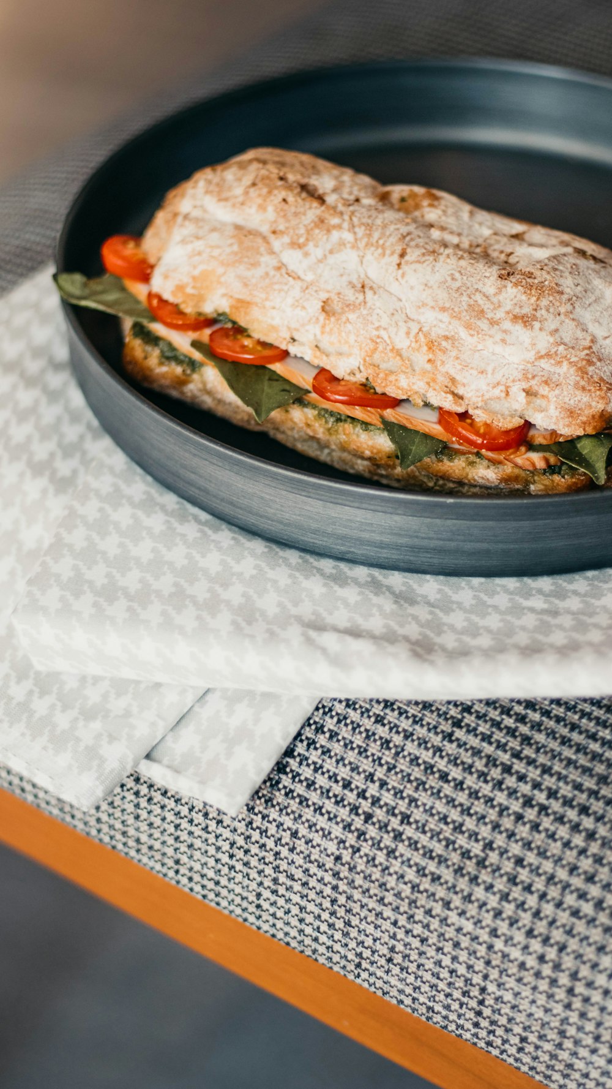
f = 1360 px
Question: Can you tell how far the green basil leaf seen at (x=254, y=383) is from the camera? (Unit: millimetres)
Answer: around 498 mm

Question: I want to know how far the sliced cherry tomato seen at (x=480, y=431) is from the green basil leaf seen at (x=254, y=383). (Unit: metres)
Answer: around 0.085 m

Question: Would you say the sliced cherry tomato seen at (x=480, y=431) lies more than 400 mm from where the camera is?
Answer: yes

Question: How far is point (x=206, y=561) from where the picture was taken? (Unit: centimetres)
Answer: around 47.6 cm

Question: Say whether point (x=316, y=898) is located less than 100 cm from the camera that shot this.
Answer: yes

